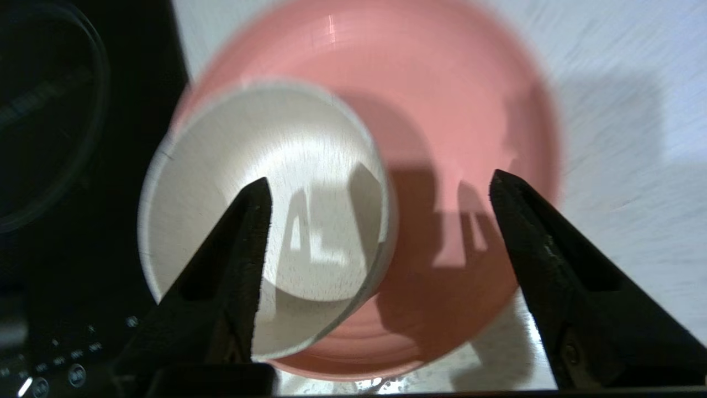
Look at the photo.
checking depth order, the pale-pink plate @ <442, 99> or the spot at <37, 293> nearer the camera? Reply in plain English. Of the spot at <37, 293> and the pale-pink plate @ <442, 99>, the one nearer the lens is the pale-pink plate @ <442, 99>.
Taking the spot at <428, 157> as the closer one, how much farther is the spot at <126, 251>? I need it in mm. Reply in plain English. The camera's distance to the spot at <126, 251> is greater than its distance to the spot at <428, 157> by 46 mm.
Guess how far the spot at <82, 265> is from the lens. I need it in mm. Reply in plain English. From the lens, the spot at <82, 265> is about 243 mm away.
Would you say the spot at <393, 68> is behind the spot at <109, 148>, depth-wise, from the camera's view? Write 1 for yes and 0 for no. 0
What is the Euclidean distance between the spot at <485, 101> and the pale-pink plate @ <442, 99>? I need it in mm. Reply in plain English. The segment joining the spot at <485, 101> and the pale-pink plate @ <442, 99> has a length of 22 mm.
